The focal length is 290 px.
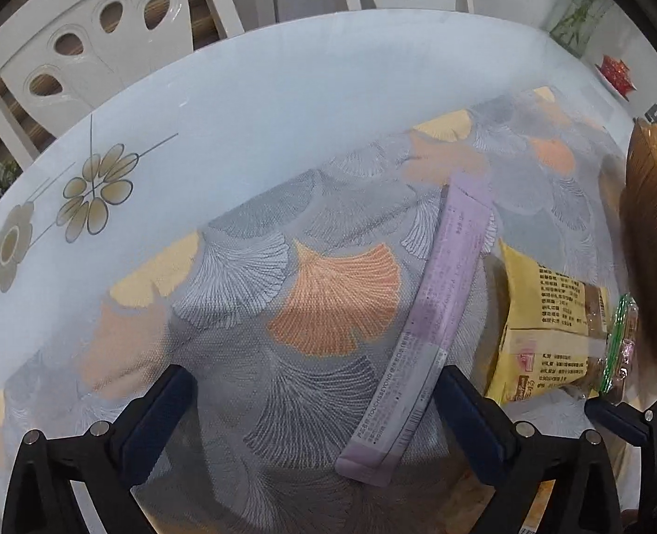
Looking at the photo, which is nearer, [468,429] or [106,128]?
[468,429]

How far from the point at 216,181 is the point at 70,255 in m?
0.104

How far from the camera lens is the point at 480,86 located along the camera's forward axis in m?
0.179

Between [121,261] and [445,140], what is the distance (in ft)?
0.630

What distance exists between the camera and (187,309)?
0.110 metres

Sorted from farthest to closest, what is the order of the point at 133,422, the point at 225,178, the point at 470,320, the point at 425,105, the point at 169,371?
the point at 425,105, the point at 225,178, the point at 470,320, the point at 169,371, the point at 133,422

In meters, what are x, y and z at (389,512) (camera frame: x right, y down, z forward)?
(0.028, 0.100, 0.083)

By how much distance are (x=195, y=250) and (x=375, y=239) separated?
0.081m

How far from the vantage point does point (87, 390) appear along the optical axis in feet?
0.302

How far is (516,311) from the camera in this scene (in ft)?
0.289

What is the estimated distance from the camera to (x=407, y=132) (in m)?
0.150

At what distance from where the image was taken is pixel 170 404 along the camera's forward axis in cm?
8.2

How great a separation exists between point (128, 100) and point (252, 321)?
21.9 centimetres

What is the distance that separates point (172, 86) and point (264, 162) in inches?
5.04

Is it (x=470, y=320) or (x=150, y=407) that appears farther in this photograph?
(x=470, y=320)

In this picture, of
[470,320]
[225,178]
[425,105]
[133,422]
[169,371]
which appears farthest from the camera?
[425,105]

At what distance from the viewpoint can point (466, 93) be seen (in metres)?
0.172

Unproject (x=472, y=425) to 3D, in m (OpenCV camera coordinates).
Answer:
(0.047, 0.049, 0.073)

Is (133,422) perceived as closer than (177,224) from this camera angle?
Yes

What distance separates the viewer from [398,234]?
0.410ft

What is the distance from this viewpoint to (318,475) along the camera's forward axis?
89mm

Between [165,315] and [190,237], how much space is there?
3.8 cm

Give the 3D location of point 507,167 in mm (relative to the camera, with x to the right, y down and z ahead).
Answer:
(111, -62, 144)
